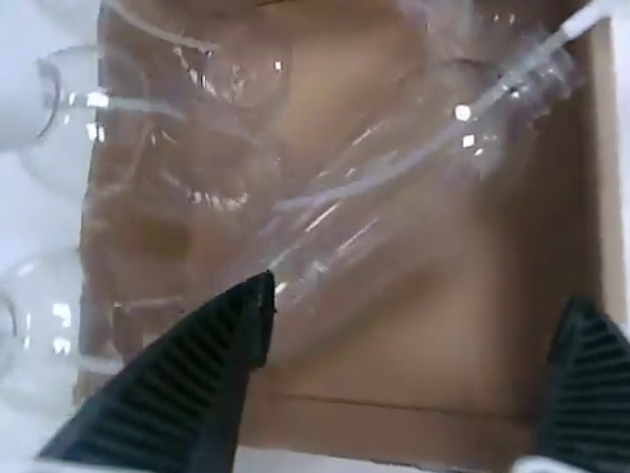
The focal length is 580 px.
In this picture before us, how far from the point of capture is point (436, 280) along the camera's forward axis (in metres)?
0.200

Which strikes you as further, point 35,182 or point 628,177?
point 35,182

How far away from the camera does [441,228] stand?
203 mm

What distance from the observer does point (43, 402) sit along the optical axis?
26.5 centimetres

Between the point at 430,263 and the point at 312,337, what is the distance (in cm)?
5.0

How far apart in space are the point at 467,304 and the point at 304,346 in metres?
0.059

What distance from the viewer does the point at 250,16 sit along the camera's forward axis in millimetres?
248

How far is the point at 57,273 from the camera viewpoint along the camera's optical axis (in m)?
0.275

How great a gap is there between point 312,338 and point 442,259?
0.179ft

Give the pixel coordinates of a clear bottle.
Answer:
(411, 199)

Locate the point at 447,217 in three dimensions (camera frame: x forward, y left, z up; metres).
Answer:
(0.202, -0.046, 0.007)

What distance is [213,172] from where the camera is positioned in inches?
9.55

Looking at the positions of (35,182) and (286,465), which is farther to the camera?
(35,182)

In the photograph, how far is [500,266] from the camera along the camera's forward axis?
19.3 cm

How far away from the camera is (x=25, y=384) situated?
27.1 centimetres

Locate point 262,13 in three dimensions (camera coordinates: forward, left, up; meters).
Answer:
(0.247, 0.022, 0.095)

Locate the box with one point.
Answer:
(597, 114)

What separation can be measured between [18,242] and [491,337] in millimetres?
225

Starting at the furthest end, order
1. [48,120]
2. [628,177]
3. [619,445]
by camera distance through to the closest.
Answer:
[48,120]
[628,177]
[619,445]
